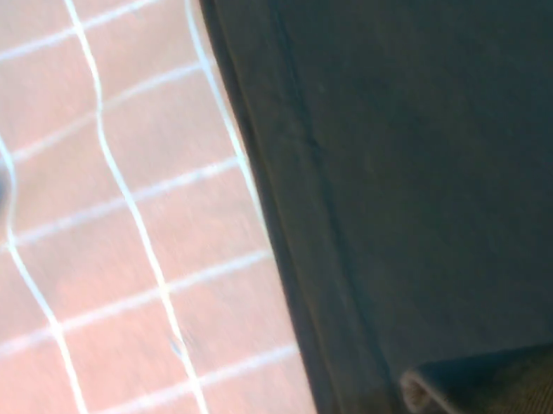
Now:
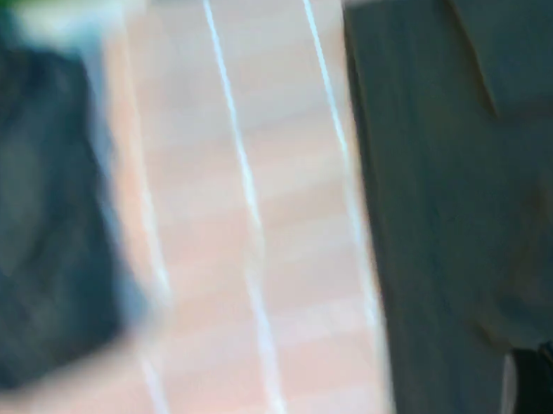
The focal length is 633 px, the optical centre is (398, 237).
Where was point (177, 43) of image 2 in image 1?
out of view
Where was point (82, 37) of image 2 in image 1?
out of view
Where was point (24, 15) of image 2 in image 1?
out of view
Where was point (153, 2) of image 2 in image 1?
out of view
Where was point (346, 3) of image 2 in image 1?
out of view
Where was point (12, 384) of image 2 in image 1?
out of view
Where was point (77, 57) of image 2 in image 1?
out of view
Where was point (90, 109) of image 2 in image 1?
out of view
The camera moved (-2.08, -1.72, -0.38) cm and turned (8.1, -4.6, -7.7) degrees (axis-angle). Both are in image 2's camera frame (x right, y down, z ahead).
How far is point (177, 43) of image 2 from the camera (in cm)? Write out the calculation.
In image 1: out of view, so can't triangulate
Depth ~ 29.9 cm
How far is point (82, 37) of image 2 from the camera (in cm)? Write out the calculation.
In image 1: out of view, so can't triangulate
Depth ~ 30.5 cm
